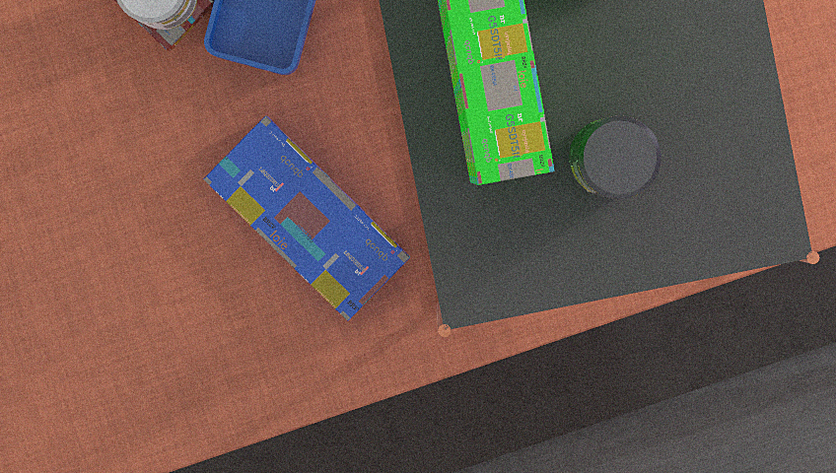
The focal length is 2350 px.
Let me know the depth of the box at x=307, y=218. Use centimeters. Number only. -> 228
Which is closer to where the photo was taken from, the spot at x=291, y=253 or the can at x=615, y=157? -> can at x=615, y=157
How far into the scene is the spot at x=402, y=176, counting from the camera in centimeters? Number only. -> 231
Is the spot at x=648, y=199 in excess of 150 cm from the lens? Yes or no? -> Yes
